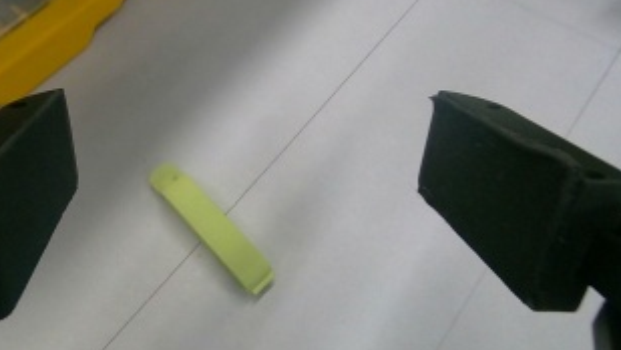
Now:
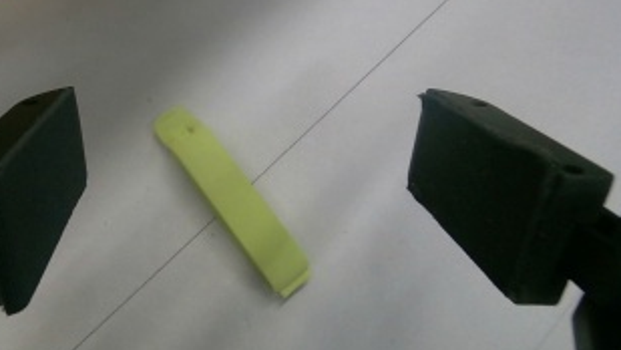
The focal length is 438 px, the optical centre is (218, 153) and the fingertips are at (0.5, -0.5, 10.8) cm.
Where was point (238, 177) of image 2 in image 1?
[213, 208]
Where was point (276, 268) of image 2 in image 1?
[247, 273]
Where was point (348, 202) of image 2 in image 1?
[301, 220]
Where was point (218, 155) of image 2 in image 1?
[197, 195]
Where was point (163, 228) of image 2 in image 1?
[161, 254]
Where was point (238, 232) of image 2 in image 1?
[215, 248]
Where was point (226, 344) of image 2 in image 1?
[214, 337]
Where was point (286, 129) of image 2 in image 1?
[249, 171]
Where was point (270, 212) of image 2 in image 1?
[238, 231]
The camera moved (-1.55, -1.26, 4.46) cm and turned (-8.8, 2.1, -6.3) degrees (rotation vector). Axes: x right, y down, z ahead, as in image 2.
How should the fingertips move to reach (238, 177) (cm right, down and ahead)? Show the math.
In image 1: (213, 208)
Lens distortion: small
Corrected for the turn = (213, 208) rotated by (8.8, -2.1, 6.3) degrees = (195, 139)
Disparity in x = 195 - 238 = -43 px
Pixels from centre = 195 - 218 = -23 px
Depth = (focal length · move right - pixels from centre · move ahead) / disparity = (438 · (-1.55) - (-23) · 4.46) / (-43) = (-678.9 - (-102.58)) / (-43) = -576.32 / (-43) = 13.4 cm
Right of the camera = (x - centre x) · depth / focal length = (238 - 218) · 13.4 / 438 = 0.6 cm
Down from the camera = (y - centre y) · depth / focal length = (177 - 153) · 13.4 / 438 = 0.7 cm
Offset = (right, down, depth) - fingertips = (0.6, 0.7, 13.4) - (0.5, -0.5, 10.8) = (0.1, 1.2, 2.6) cm
Would closing now pinch that exact spot? no
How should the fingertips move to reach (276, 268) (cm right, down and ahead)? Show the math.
In image 1: (247, 273)
Lens distortion: small
Corrected for the turn = (247, 273) rotated by (8.8, -2.1, 6.3) degrees = (221, 205)
Disparity in y = 205 - 268 = -63 px
Pixels from centre = 205 - 153 = 52 px
Depth = (focal length · move down - pixels from centre · move ahead) / disparity = (438 · (-1.26) - 52 · 4.46) / (-63) = (-551.88 - 231.92) / (-63) = -783.8 / (-63) = 12.4 cm
Right of the camera = (x - centre x) · depth / focal length = (276 - 218) · 12.4 / 438 = 1.6 cm
Down from the camera = (y - centre y) · depth / focal length = (268 - 153) · 12.4 / 438 = 3.3 cm
Offset = (right, down, depth) - fingertips = (1.6, 3.3, 12.4) - (0.5, -0.5, 10.8) = (1.1, 3.8, 1.6) cm
Would closing now pinch that exact spot? no
